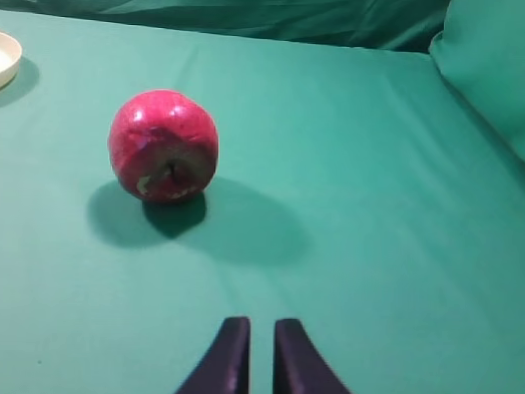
Query: will need to grip the apple, how wide is it
Give it in cm. No need to be exact.
Result: Close to 7 cm.
Query: Looking at this photo, what's the depth of the apple (cm)? No need to be exact.
Result: Roughly 32 cm from the viewpoint.
